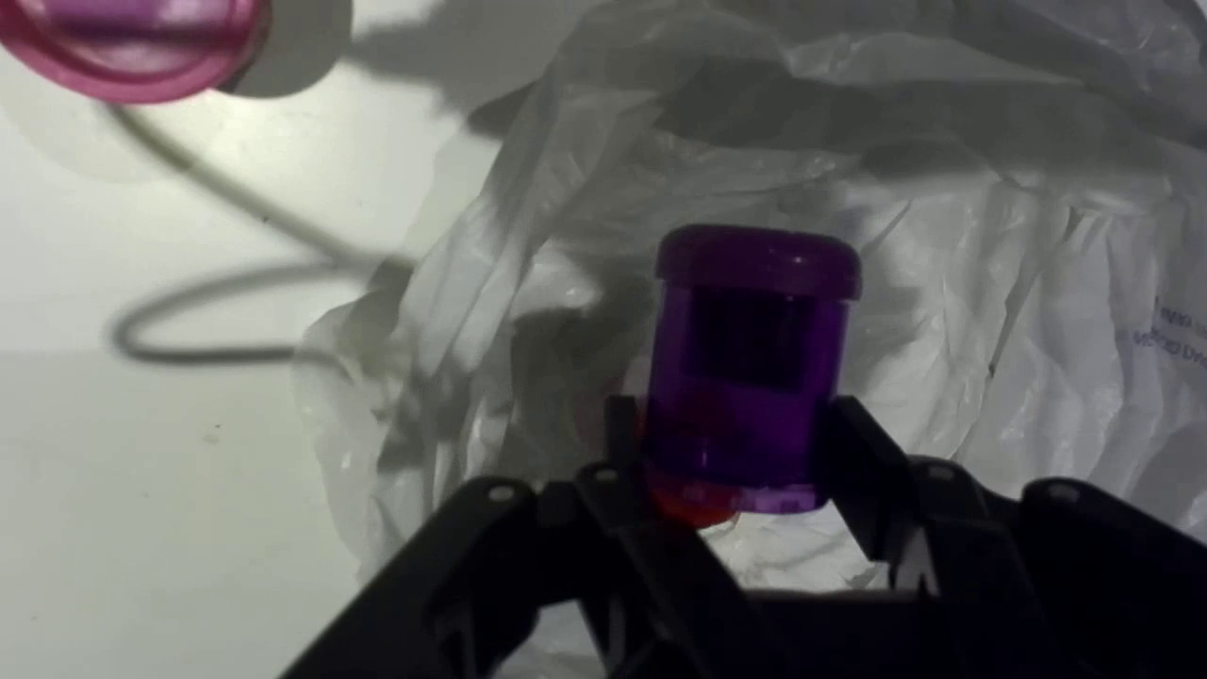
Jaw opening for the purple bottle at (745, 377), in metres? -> 0.040 m
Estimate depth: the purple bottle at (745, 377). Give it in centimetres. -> 14.4 cm
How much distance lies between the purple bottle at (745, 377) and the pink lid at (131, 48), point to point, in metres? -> 0.137 m
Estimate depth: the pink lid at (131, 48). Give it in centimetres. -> 13.4 cm
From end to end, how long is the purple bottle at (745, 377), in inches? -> 2.3 in
